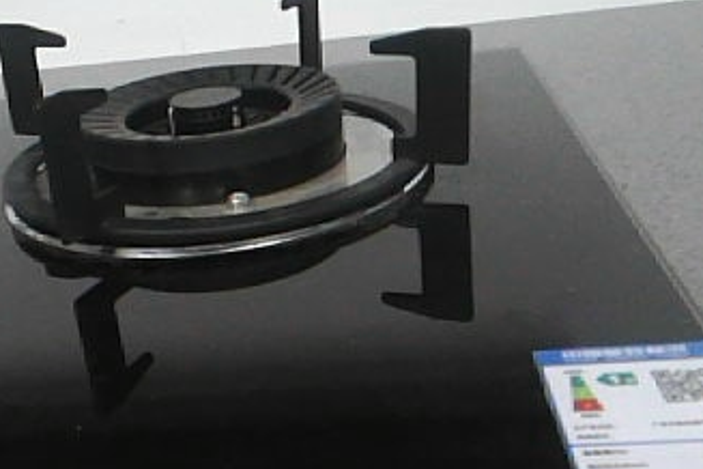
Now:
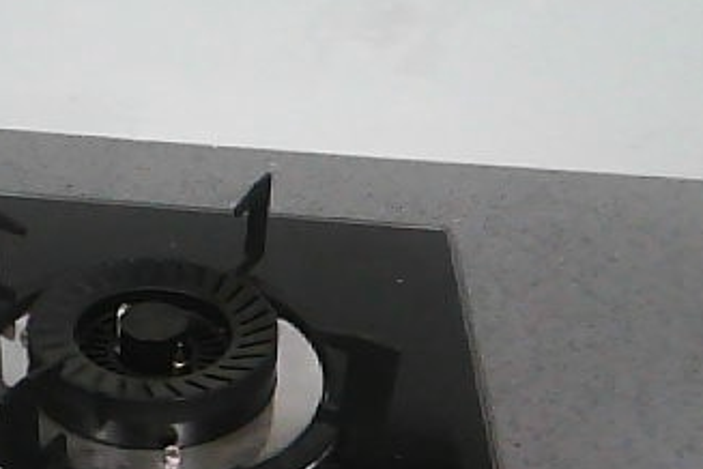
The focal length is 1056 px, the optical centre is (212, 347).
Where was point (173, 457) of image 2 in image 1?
[239, 200]
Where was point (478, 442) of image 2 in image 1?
[579, 163]
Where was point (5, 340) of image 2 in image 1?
hidden
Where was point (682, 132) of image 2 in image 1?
out of view
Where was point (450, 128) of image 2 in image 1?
out of view
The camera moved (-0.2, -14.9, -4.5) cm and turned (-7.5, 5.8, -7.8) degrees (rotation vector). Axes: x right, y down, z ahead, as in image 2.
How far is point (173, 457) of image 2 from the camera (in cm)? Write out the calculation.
Same point in image 1: (239, 200)
Lens distortion: small
With the camera's turn undone = (239, 200) rotated by (7.5, -5.8, 7.8) degrees = (161, 53)
Shift in y = 53 − 457 = -404 px
Pixels from centre = 53 − 347 = -294 px
Depth = (focal length × move down − pixels from centre × move ahead) ÷ shift = (1056 × (-14.9) − (-294) × (-4.5)) ÷ (-404) = (-15734.4 − 1323) ÷ (-404) = -17057.4 ÷ (-404) = 42.2 cm
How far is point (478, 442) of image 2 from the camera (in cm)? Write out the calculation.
Same point in image 1: (579, 163)
Lens distortion: small
With the camera's turn undone = (579, 163) rotated by (7.5, -5.8, 7.8) degrees = (502, 70)
Shift in y = 70 − 442 = -372 px
Pixels from centre = 70 − 347 = -277 px
Depth = (focal length × move down − pixels from centre × move ahead) ÷ shift = (1056 × (-14.9) − (-277) × (-4.5)) ÷ (-372) = (-15734.4 − 1246.5) ÷ (-372) = -16980.9 ÷ (-372) = 45.6 cm
